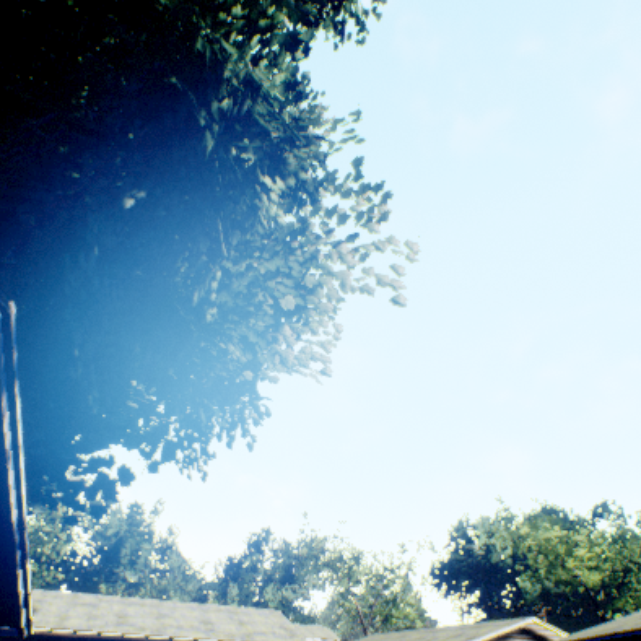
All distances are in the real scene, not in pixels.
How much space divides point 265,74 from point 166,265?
3.79 metres

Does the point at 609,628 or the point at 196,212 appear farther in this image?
the point at 609,628

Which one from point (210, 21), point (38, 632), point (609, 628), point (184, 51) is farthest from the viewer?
point (38, 632)

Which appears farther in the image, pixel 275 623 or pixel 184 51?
pixel 275 623

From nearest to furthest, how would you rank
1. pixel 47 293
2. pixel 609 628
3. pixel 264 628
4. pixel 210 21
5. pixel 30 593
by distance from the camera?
pixel 30 593
pixel 210 21
pixel 47 293
pixel 609 628
pixel 264 628

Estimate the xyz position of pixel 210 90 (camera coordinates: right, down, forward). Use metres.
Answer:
(-1.61, -3.23, 8.02)

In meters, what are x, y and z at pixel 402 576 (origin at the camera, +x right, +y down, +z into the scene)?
(11.30, 35.40, 67.92)

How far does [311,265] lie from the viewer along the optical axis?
17.2 meters

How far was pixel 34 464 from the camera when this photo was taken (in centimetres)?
1795

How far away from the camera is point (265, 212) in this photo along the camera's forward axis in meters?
10.0

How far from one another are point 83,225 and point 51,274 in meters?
1.41

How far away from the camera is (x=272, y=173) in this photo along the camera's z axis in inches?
447

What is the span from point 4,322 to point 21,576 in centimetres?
456

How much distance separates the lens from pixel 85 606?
26.0 m

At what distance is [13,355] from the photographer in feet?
15.1

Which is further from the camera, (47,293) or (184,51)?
(47,293)

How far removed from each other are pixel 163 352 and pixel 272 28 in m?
5.56

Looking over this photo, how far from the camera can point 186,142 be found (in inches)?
353

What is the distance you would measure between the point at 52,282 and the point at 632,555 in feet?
290

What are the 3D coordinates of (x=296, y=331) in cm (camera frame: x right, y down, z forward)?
(-81, 44, 1720)

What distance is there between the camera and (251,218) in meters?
8.69

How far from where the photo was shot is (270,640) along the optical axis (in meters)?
25.3

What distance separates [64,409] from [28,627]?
701cm
